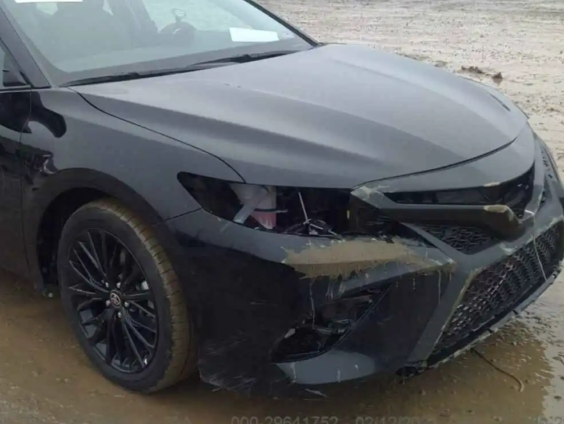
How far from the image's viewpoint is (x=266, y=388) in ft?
8.49

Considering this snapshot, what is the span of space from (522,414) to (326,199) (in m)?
1.08

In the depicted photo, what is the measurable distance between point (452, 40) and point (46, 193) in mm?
8437

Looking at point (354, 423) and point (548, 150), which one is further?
point (548, 150)

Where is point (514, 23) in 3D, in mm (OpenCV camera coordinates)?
(3352, -2733, 12053)

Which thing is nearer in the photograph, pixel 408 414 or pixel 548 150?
pixel 408 414

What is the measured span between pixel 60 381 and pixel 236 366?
851mm

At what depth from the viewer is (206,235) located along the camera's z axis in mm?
2551

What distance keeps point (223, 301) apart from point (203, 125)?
60 cm

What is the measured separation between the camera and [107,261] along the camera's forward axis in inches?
115

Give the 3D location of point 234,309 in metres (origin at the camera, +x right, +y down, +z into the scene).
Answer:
(-0.15, 0.31, 2.56)

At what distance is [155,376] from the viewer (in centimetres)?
284

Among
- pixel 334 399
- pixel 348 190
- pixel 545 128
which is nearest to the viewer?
pixel 348 190

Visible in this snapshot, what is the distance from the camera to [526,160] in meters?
2.96

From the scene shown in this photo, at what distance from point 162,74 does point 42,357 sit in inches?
49.5

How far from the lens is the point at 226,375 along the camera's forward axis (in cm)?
265

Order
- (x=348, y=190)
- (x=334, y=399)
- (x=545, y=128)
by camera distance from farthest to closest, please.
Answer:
(x=545, y=128)
(x=334, y=399)
(x=348, y=190)

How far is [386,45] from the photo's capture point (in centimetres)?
1026

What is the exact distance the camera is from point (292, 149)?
8.51ft

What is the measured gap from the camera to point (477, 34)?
11133 millimetres

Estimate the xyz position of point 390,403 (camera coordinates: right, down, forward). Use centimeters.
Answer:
(39, 69, 294)

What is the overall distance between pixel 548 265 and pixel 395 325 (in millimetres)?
862
